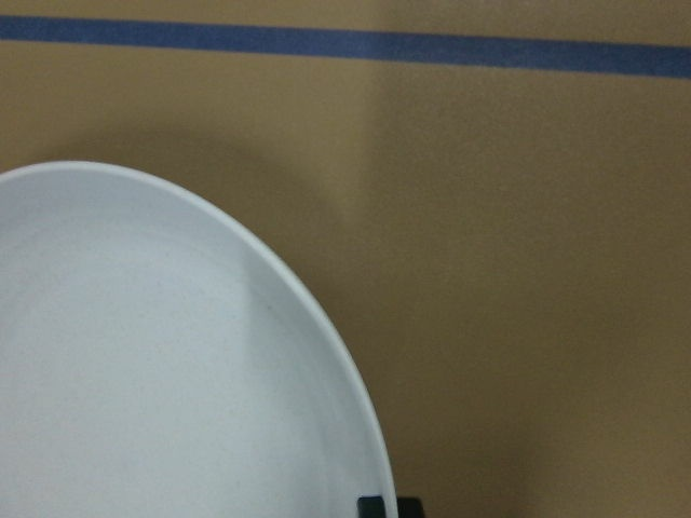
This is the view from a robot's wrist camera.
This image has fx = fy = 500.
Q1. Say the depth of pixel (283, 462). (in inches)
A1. 7.2 inches.

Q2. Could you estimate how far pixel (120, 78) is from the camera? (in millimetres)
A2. 195 millimetres.

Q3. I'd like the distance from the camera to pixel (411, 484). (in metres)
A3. 0.185 metres.

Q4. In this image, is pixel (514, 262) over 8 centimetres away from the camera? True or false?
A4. True.

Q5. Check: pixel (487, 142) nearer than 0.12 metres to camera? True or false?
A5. False.

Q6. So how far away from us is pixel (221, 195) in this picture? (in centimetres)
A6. 19.1 centimetres.

